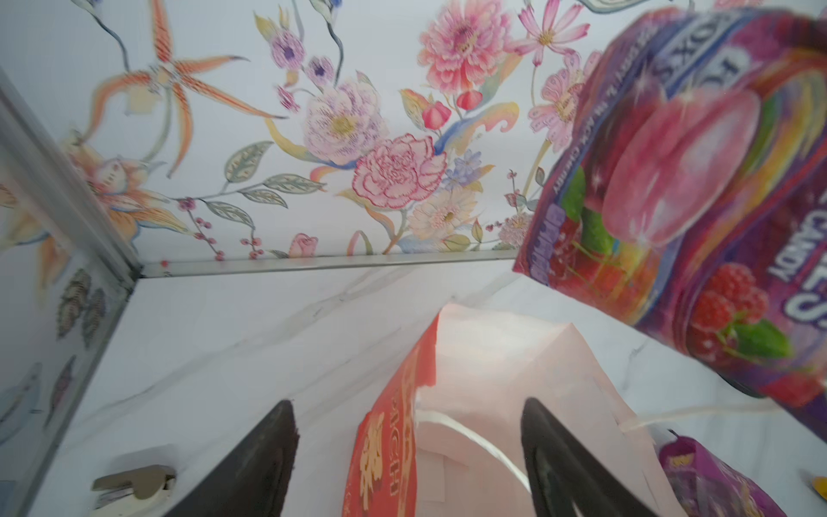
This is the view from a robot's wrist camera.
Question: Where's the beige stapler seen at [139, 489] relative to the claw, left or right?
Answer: Left

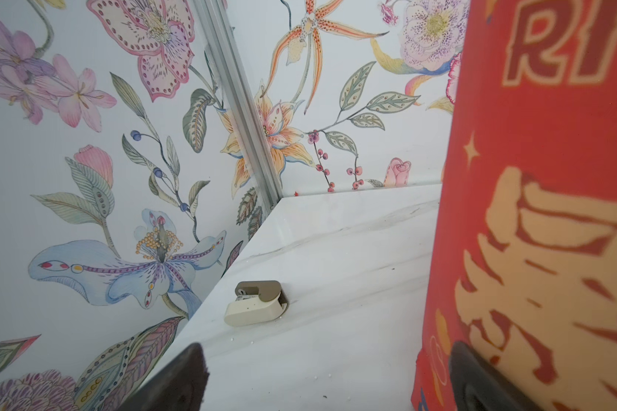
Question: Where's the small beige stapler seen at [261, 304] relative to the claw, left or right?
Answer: Left

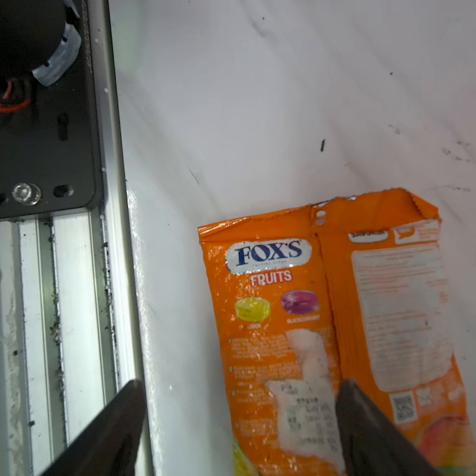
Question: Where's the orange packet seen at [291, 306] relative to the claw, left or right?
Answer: Right

